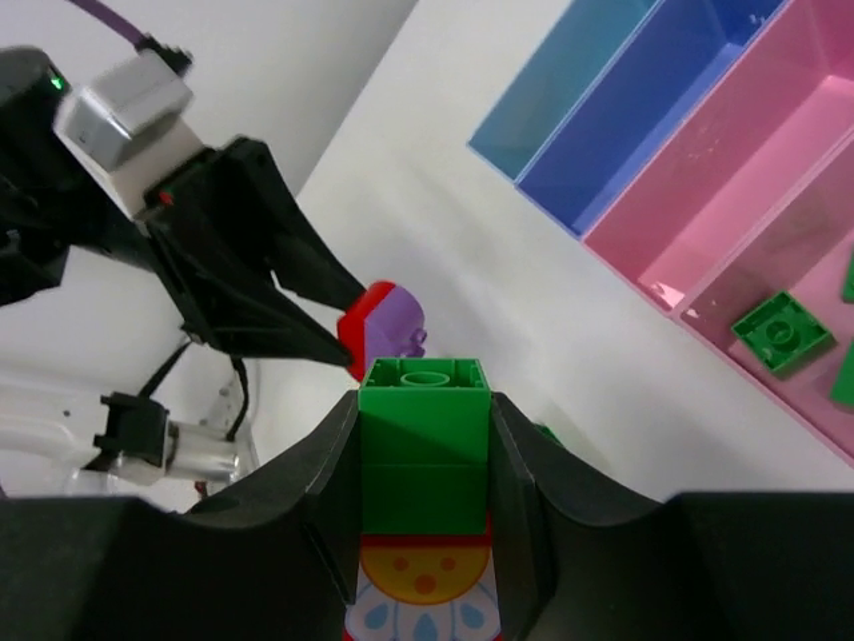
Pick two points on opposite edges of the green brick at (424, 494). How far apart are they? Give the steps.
Physical size ~ 1.7 cm
Opposite edges: (424, 466), (424, 534)
Apparent size = 534 - 466 = 68 px
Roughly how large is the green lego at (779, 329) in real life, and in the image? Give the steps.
Physical size ~ 3.6 cm
Opposite edges: (758, 306), (809, 362)
Apparent size = sqrt((809 - 758)**2 + (362 - 306)**2) = 76 px
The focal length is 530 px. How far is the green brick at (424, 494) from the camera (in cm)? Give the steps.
Distance from the camera = focal length * physical size / apparent size = 530 * 1.7 / 68 = 13.2 cm
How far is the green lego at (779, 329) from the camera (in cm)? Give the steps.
Distance from the camera = focal length * physical size / apparent size = 530 * 3.6 / 76 = 25.1 cm
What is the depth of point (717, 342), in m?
0.282
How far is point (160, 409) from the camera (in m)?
0.587
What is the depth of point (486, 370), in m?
0.418
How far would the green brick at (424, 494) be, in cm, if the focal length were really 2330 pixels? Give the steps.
Distance from the camera = focal length * physical size / apparent size = 2330 * 1.7 / 68 = 58.2 cm
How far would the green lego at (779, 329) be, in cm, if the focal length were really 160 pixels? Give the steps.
Distance from the camera = focal length * physical size / apparent size = 160 * 3.6 / 76 = 7.6 cm
